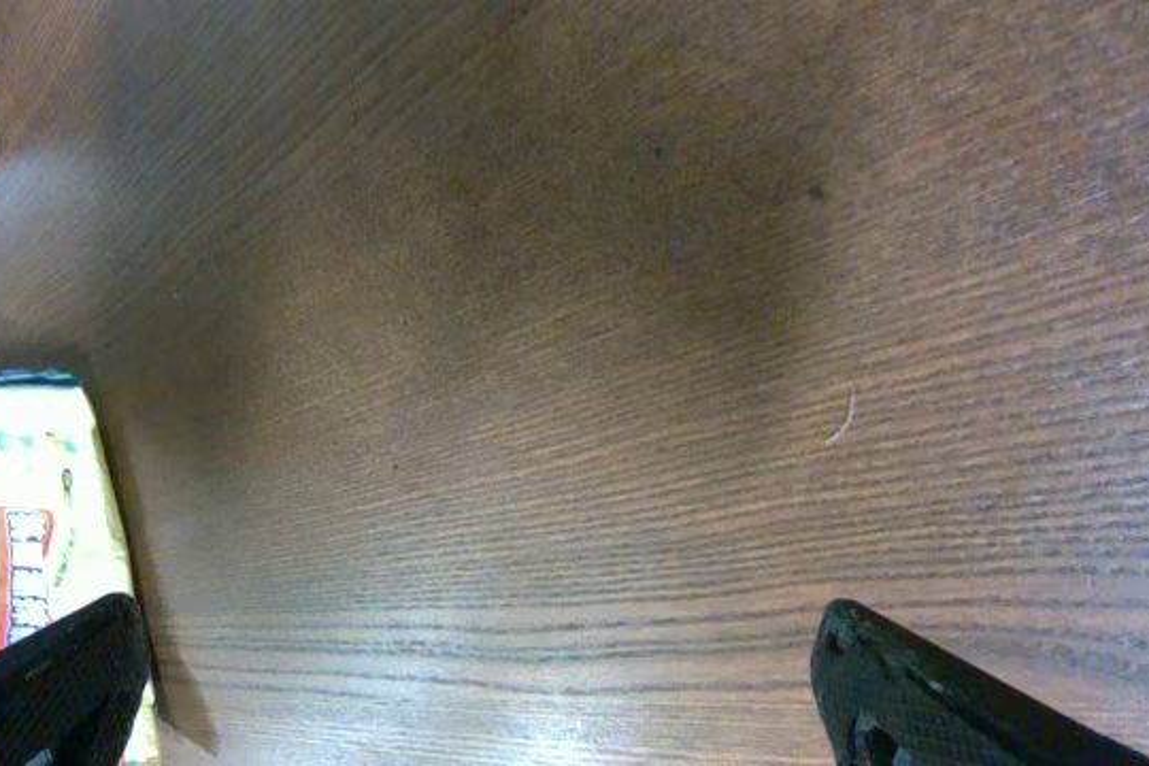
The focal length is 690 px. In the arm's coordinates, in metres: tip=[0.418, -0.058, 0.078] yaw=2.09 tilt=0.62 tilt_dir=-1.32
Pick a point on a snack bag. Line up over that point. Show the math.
Snack bag: at (37, 511)
Going straight down, the gripper lands at: (687, 447)
Gap right in the image ≈ -0.323 m
Gap up in the image ≈ -0.102 m
Image right, in the arm's axes = (cos(yaw), sin(yaw)) = (cos(2.09), sin(2.09)) = (-0.496, 0.868)
Image up, in the arm's axes = (-sin(yaw), cos(yaw)) = (-0.868, -0.496)
Move = gap right × image right + gap up × image up = -0.323 × (-0.496, 0.868) + (-0.102) × (-0.868, -0.496) = (0.249, -0.230) m
New position = tip + move = (0.418, -0.058) + (0.249, -0.230) = (0.667, -0.288) m
Length of the move = √(0.249² + (-0.230)²) = 0.339 m
Lined up to begin with (within 0.02 m)? 0.339 ≥ 0.02, so no
